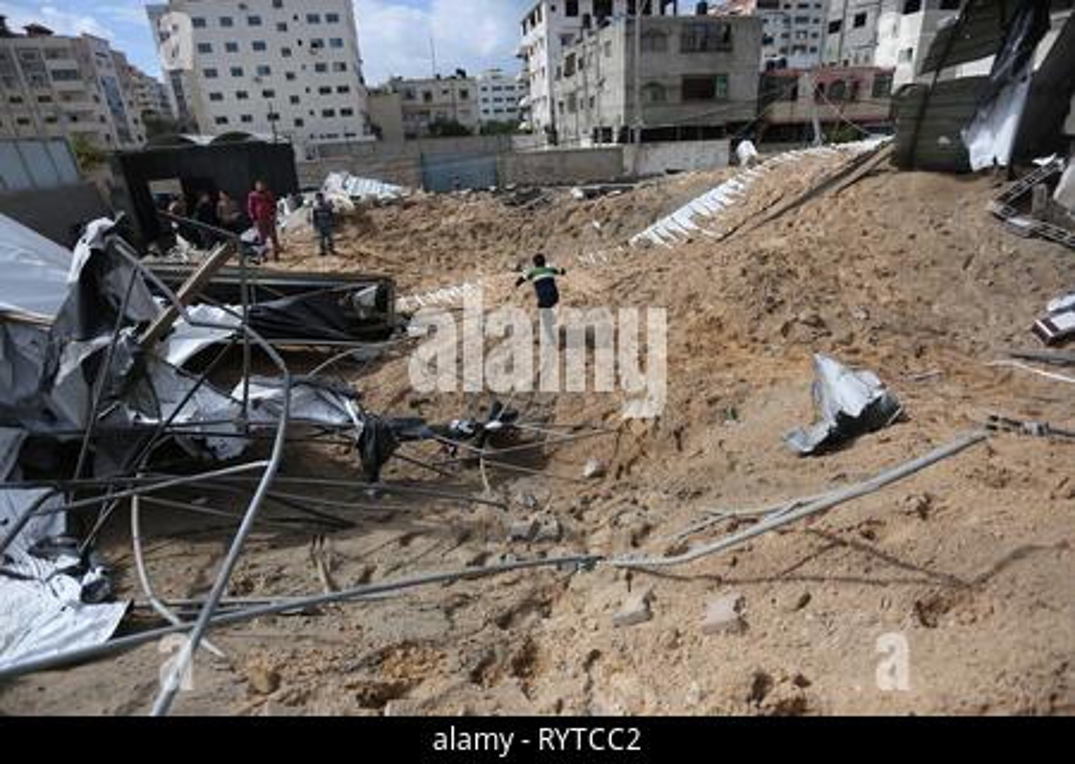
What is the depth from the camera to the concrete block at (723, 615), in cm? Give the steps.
Opposite edges: (702, 621), (745, 622)
Actual span across the line of sight ≈ 21.2 cm
Apparent span = sqrt((745 - 702)^2 + (622 - 621)^2) = 43 px
Focal length ≈ 610 px
Distance from the camera = focal length * actual span / apparent span = 610 * 21.2 / 43 = 300.7 cm
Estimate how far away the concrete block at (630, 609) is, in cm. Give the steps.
Opposite edges: (615, 613), (652, 613)
Actual span across the line of sight ≈ 20.3 cm
Apparent span = 652 - 615 = 37 px
Distance from the camera = focal length * actual span / apparent span = 610 * 20.3 / 37 = 334.7 cm
